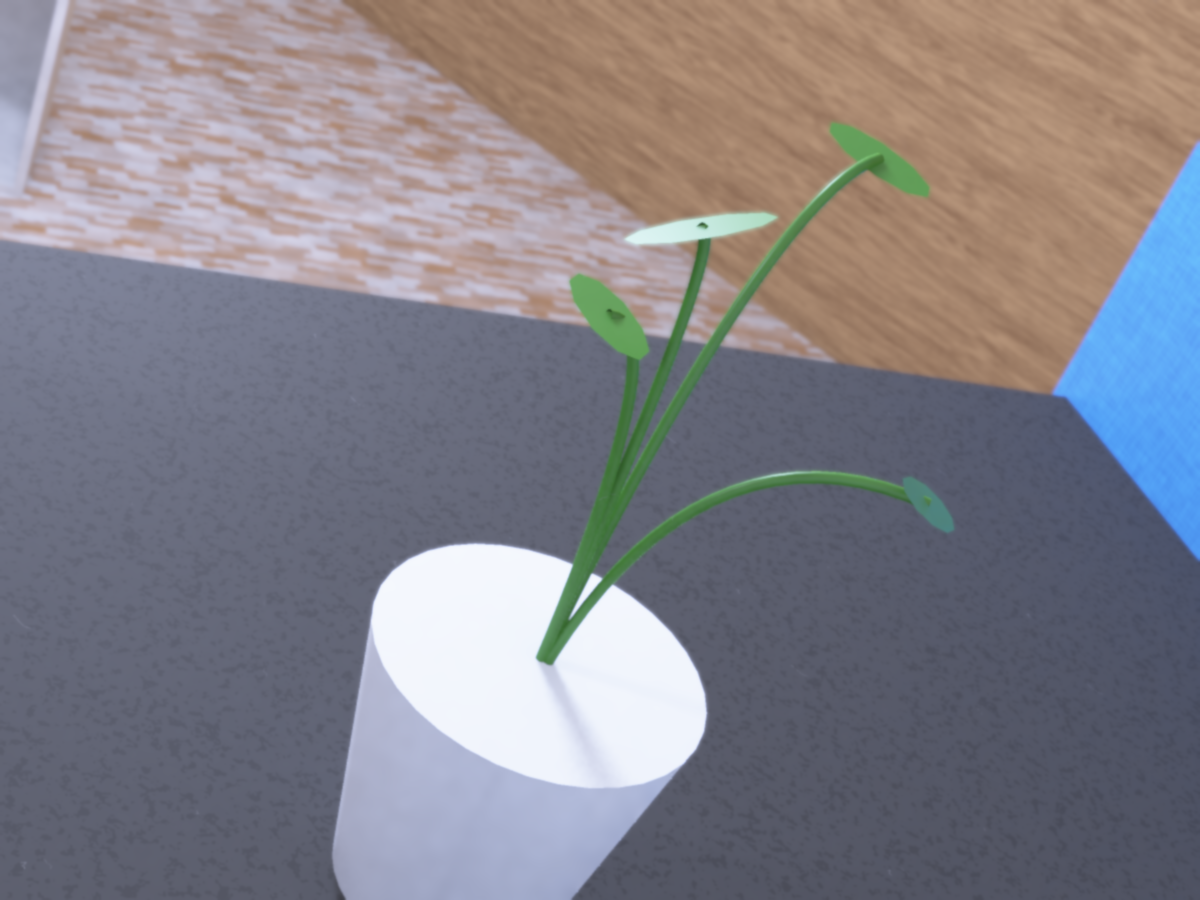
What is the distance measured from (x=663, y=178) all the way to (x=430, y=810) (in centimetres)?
269.3

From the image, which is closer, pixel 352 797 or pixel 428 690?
pixel 428 690

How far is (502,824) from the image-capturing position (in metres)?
0.641

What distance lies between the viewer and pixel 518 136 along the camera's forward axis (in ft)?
11.217

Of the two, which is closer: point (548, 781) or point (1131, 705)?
point (548, 781)

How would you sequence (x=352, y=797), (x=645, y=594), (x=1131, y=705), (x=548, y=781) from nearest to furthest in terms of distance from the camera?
(x=548, y=781) → (x=352, y=797) → (x=645, y=594) → (x=1131, y=705)

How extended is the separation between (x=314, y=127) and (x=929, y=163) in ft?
3.168

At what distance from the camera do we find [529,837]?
64.6 cm

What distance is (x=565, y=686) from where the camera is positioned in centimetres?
66.7

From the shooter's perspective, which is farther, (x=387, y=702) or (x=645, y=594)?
(x=645, y=594)

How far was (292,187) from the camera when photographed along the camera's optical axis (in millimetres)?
2971

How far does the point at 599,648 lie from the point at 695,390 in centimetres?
42.3

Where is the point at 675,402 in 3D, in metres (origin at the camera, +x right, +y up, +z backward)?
(0.024, 0.015, -0.631)

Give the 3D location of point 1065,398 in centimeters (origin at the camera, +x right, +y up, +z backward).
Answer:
(29.5, 3.3, -126.6)

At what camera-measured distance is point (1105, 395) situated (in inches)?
48.70

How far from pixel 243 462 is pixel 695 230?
0.369m

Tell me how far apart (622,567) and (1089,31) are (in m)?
2.324

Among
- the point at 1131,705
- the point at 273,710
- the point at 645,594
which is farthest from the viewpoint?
the point at 1131,705

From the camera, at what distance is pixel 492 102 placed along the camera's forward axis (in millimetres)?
3458

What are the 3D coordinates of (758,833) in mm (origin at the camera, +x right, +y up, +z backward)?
(65, -156, -813)

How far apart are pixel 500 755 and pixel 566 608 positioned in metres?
0.059

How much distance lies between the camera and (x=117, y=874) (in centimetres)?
67.5

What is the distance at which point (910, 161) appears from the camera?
299.7 cm
